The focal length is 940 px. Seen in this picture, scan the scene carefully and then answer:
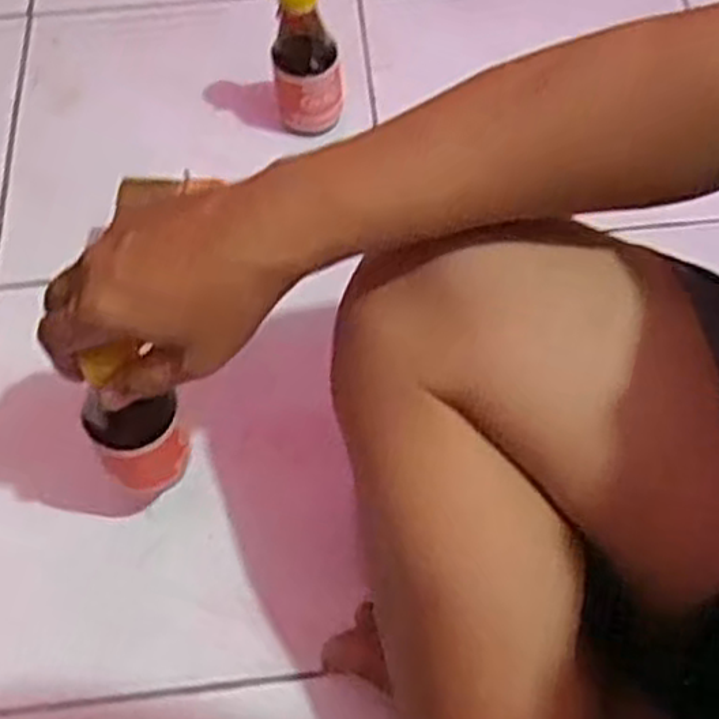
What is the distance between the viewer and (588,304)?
0.44 m

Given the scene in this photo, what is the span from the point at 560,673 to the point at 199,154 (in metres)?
0.52

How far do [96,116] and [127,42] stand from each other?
0.278 feet

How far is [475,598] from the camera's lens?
17.64 inches

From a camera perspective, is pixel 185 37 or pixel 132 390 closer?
pixel 132 390

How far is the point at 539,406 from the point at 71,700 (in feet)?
1.10

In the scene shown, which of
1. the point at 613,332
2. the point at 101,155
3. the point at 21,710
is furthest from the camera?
the point at 101,155

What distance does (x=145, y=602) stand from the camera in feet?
1.96

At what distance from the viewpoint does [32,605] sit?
0.60 metres

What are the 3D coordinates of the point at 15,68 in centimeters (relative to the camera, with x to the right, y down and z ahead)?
(-30.4, -25.9, 83.4)

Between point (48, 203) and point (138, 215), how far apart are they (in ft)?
1.19

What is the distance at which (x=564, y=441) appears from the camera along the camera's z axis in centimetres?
44.1

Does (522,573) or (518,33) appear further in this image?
(518,33)

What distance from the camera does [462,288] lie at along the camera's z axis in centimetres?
44.4

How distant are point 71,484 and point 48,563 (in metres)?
0.05

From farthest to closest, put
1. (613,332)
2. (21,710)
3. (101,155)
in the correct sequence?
(101,155) → (21,710) → (613,332)

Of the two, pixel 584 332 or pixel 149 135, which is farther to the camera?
pixel 149 135

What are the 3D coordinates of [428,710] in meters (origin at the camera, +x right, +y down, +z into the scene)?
(0.033, 0.165, 0.458)

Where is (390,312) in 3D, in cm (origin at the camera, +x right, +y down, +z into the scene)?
(1.5, -2.3, 44.7)

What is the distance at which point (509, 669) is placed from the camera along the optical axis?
0.44 m

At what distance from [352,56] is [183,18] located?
0.545 ft

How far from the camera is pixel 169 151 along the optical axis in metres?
0.80

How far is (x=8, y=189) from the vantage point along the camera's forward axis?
770mm
